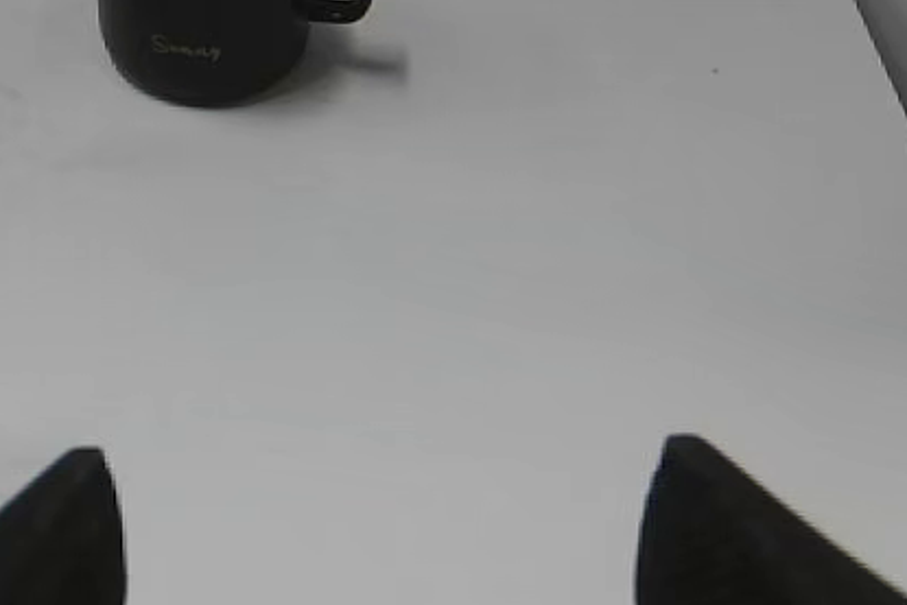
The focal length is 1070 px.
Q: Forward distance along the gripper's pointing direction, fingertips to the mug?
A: Roughly 32.7cm ahead of the tips.
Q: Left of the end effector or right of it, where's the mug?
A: Left, no doubt.
